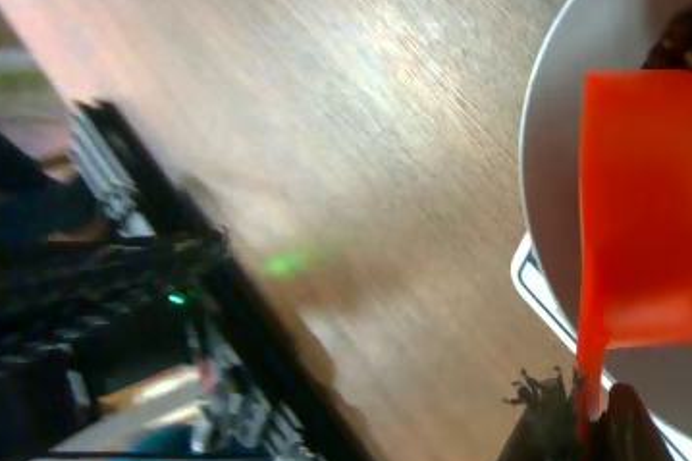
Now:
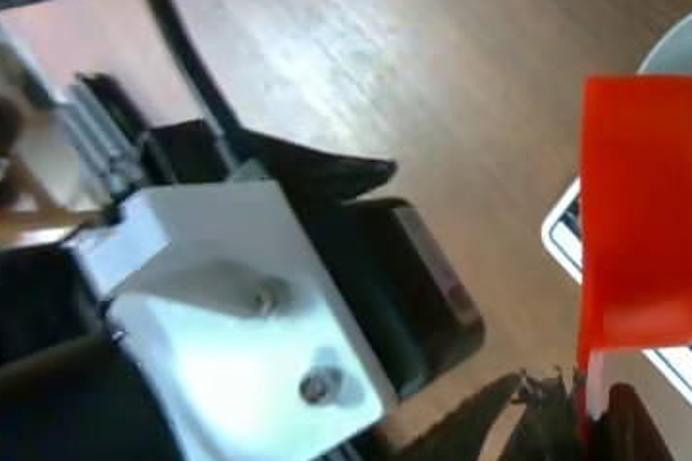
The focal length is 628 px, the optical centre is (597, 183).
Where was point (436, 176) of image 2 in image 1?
[399, 200]
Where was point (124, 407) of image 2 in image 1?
out of view
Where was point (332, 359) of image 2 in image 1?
out of view
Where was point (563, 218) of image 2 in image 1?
[529, 259]
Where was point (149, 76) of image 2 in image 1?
[139, 99]
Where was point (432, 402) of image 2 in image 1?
[431, 460]
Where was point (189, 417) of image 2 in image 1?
out of view
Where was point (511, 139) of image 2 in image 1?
[471, 153]
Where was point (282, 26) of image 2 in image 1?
[234, 32]
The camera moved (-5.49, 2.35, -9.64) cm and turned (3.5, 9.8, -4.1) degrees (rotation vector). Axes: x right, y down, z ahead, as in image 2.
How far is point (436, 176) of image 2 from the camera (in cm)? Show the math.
In image 1: (399, 200)
Lens distortion: small
Without the rotation = (399, 200) rotated by (-3.5, -9.8, 4.1) degrees = (270, 222)
Shift in x = 270 - 436 = -166 px
Pixels from centre = 270 - 597 = -327 px
Depth = (focal length · move right - pixels from centre · move ahead) / shift = (628 · (-5.49) - (-327) · (-9.64)) / (-166) = (-3447.72 - 3152.28) / (-166) = -6600 / (-166) = 39.8 cm
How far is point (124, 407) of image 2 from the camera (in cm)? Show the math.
In image 1: out of view, so can't triangulate
Depth by eye ≈ 14.0 cm
